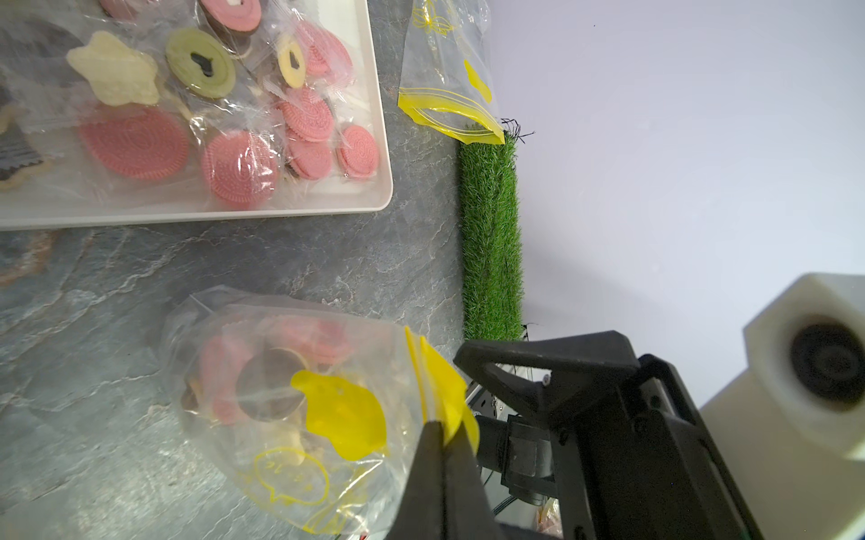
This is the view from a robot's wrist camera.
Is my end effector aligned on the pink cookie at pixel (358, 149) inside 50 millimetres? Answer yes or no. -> No.
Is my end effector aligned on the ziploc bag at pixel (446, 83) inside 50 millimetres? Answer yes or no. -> No.
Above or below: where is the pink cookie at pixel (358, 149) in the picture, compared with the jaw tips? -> Above.
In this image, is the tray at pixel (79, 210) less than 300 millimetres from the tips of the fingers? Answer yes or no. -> Yes.
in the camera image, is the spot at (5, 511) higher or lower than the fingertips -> Lower.
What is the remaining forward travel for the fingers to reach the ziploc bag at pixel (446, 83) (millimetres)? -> ~364 millimetres.
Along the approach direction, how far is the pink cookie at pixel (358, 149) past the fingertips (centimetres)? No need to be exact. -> ~25 centimetres.
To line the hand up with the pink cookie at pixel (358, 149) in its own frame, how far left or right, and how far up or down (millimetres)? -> Left 74 millimetres / up 51 millimetres.
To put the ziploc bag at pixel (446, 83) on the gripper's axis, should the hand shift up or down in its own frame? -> Up.
